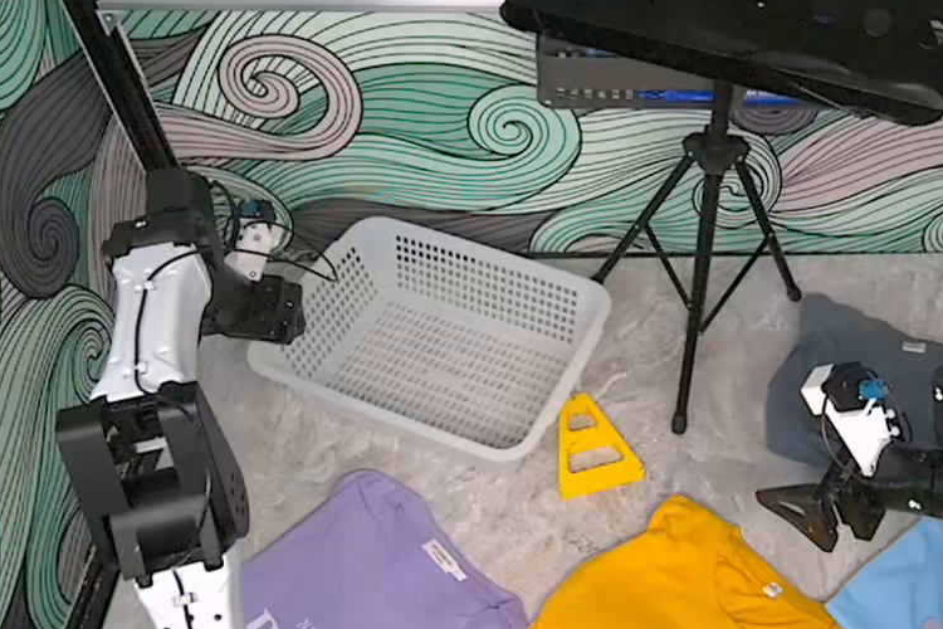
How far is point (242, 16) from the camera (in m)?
1.010
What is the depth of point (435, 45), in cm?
103.7
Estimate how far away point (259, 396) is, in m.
1.081
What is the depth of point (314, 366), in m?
1.087
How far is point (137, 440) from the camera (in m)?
0.646
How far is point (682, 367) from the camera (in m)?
1.024
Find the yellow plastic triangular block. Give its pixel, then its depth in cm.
(595, 458), 102.6 cm
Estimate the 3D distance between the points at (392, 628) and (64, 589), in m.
0.365
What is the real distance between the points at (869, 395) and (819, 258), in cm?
56.2
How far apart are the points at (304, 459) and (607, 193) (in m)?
0.506
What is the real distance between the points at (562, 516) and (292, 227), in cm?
57.0
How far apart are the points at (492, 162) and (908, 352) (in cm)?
57.5
